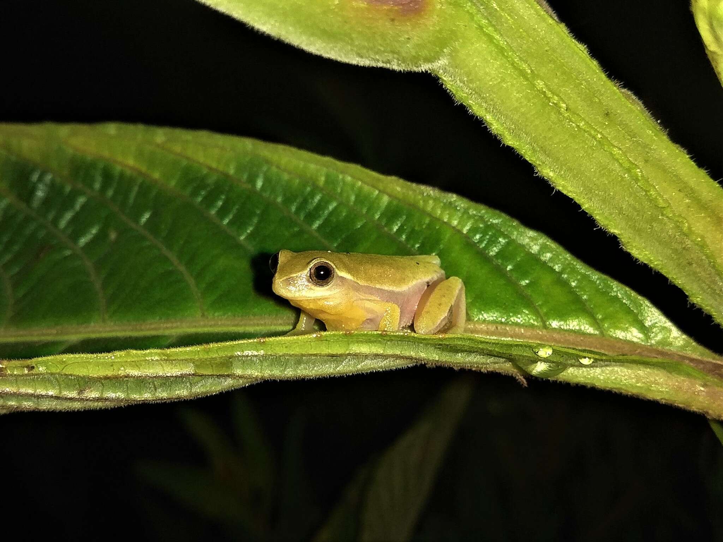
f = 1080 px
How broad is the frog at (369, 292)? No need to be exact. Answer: 9 millimetres.
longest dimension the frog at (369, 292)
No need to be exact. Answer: 22 millimetres.
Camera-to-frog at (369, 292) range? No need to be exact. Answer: 127 millimetres.
